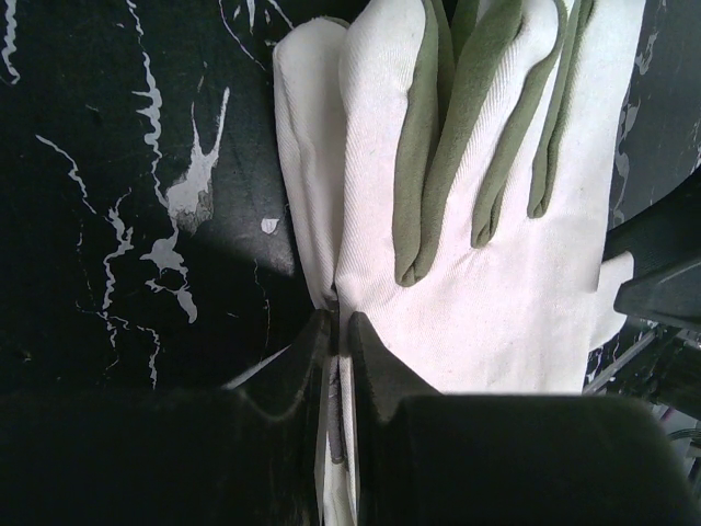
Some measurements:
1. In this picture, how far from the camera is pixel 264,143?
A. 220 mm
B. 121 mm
B
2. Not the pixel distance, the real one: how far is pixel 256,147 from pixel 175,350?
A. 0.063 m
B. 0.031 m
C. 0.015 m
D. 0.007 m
A
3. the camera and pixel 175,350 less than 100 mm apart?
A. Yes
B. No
B
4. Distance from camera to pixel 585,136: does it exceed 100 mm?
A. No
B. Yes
B
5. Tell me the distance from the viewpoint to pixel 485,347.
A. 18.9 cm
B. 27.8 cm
A
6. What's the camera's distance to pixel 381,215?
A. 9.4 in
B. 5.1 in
B
